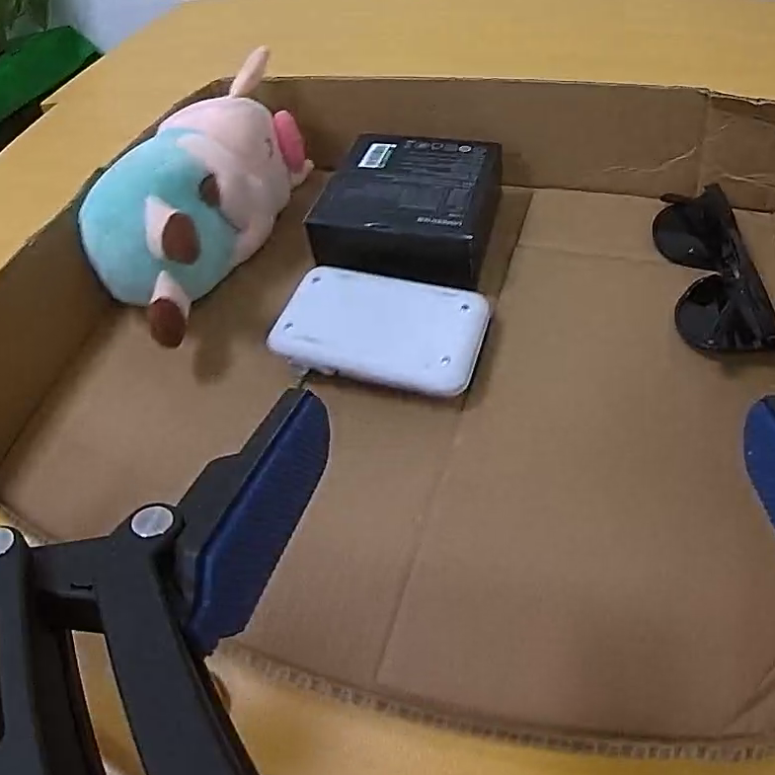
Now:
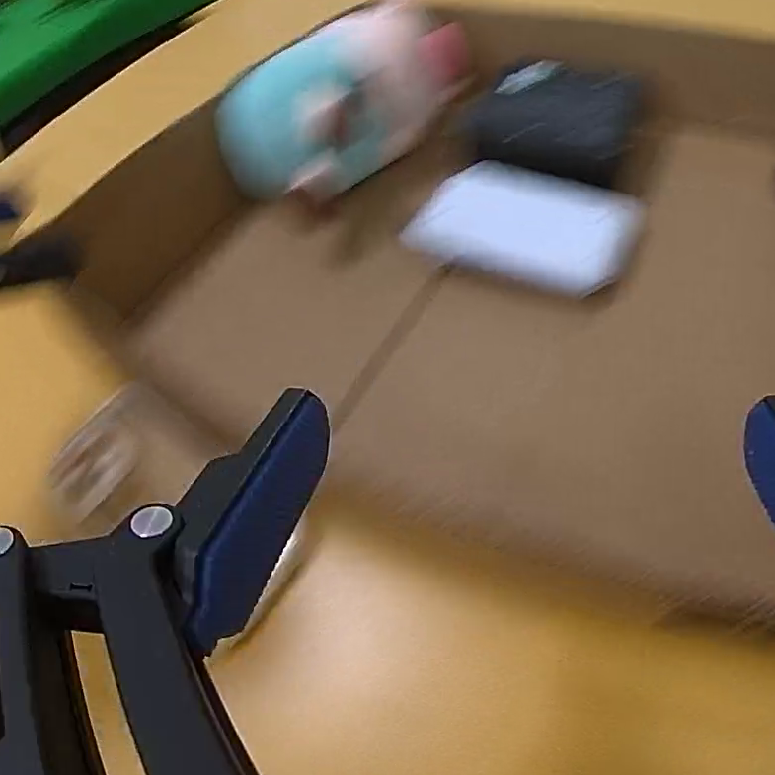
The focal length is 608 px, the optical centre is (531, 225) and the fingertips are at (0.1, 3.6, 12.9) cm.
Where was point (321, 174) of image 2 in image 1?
[176, 283]
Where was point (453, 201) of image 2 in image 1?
[313, 300]
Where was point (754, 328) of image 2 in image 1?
[640, 410]
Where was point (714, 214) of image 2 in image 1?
[586, 286]
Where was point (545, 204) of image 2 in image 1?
[408, 294]
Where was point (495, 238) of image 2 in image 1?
[357, 337]
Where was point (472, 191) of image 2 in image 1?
[331, 286]
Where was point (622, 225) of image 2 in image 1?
[490, 309]
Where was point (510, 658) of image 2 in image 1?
out of view
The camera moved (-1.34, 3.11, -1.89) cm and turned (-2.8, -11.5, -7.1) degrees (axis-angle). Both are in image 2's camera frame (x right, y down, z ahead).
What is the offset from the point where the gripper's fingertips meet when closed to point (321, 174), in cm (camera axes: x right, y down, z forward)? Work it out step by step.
Same point in image 1: (176, 283)
Lens distortion: too large to triangulate
Depth ≈ 34.0 cm
Right of the camera ≈ -12.3 cm
Down from the camera ≈ -3.0 cm
Offset = (right, down, depth) - fingertips = (-12.3, -3.0, 34.0) - (0.1, 3.6, 12.9) = (-12.4, -6.6, 21.1) cm
Between the fingers? no
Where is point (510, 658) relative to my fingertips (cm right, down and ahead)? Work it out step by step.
Same point in image 1: out of view, so can't triangulate
Depth ≈ 18.2 cm
Right of the camera ≈ -0.8 cm
Down from the camera ≈ 15.9 cm
Offset = (right, down, depth) - fingertips = (-0.8, 15.9, 18.2) - (0.1, 3.6, 12.9) = (-0.9, 12.3, 5.3) cm
Between the fingers? no
